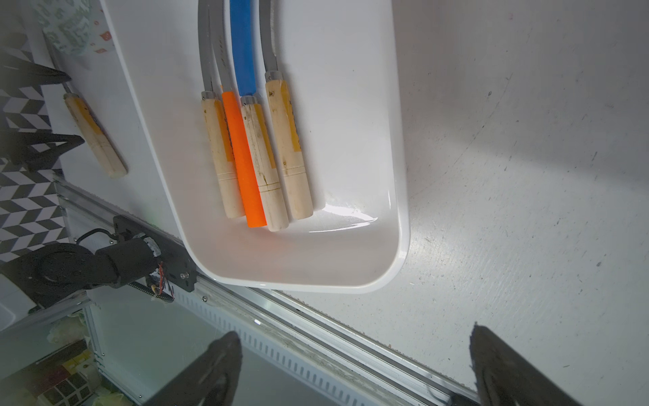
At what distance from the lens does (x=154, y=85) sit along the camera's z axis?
22.7cm

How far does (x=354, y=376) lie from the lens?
29.5 cm

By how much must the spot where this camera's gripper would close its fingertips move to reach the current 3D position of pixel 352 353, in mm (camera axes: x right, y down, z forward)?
(17, 118, 193)

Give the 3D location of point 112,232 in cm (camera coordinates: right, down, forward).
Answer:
(-41.5, 3.9, 42.4)

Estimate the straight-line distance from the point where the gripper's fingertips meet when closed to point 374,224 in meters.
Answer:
0.14

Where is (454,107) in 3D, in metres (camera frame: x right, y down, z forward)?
(0.096, -0.076, 0.181)

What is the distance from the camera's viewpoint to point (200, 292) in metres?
0.37

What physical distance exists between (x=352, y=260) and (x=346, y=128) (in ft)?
0.37

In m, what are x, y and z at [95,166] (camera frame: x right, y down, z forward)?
(-0.414, -0.071, 0.391)

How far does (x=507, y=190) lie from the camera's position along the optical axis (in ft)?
0.60

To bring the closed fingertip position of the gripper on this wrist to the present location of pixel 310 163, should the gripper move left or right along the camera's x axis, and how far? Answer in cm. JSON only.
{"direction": "left", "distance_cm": 3.0}

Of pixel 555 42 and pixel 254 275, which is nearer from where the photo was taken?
pixel 555 42

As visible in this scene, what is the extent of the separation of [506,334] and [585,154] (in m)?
0.15

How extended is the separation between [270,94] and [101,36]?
0.23 meters

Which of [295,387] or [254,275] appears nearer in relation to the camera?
[254,275]

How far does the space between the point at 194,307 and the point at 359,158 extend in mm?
375

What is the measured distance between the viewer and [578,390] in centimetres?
19.6

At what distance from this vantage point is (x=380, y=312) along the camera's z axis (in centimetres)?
25.8

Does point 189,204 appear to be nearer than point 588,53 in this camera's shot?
No

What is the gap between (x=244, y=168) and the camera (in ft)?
0.84

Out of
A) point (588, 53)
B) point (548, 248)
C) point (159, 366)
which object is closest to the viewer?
point (588, 53)

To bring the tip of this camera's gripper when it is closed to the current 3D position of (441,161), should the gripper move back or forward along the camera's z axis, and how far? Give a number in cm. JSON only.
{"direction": "forward", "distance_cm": 10.0}

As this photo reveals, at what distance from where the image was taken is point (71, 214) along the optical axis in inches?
18.39

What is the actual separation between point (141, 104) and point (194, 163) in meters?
0.07

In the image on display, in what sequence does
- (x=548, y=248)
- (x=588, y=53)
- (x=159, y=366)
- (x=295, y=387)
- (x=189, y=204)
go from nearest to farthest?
(x=588, y=53), (x=548, y=248), (x=189, y=204), (x=295, y=387), (x=159, y=366)

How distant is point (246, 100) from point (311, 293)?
0.22m

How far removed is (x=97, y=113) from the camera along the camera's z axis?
35.2 cm
